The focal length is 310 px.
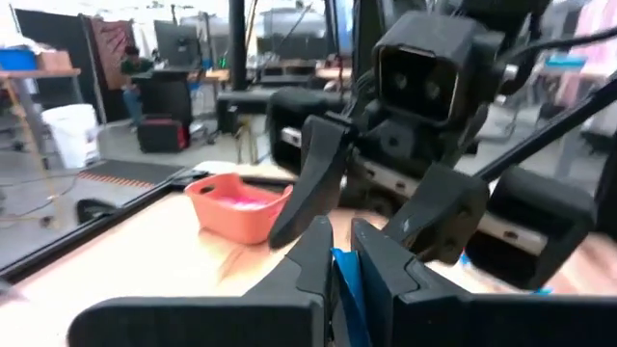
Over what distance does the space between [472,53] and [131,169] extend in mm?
3959

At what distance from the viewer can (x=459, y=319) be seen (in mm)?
39

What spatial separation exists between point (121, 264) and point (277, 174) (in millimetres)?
348

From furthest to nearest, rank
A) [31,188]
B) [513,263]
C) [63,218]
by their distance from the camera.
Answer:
[31,188]
[63,218]
[513,263]

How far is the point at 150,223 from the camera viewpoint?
19.71 inches

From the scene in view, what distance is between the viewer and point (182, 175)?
65.3cm

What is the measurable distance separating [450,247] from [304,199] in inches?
3.20

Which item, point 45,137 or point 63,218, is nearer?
point 63,218

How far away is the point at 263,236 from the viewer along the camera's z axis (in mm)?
436

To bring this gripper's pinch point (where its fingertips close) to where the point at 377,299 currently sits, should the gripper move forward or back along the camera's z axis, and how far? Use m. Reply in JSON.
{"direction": "back", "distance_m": 0.038}

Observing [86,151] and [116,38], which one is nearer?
[86,151]

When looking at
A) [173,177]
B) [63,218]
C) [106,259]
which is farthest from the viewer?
[63,218]

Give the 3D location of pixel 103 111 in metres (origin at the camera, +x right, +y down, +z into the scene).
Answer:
(-2.938, -0.922, 4.381)

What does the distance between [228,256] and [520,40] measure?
0.38 metres

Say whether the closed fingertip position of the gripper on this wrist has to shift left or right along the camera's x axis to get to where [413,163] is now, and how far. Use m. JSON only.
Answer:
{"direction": "right", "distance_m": 0.049}

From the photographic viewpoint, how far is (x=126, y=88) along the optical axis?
4.17 metres

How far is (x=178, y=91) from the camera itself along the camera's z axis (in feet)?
13.18

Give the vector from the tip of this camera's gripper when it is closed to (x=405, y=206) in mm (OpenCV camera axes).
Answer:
(35, -5, 40)

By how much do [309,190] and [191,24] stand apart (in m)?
4.90

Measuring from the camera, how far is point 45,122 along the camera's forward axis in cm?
328.8

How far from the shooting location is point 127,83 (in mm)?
4429

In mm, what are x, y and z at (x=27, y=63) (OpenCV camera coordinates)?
(-2994, -1196, 3266)

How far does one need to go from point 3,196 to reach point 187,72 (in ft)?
7.50

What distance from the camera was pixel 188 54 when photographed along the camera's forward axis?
423.4 centimetres

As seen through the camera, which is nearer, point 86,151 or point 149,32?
point 86,151

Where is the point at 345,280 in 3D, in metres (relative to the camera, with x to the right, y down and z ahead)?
(0.009, 0.027, 0.081)

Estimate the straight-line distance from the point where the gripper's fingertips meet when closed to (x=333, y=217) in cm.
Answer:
41.0
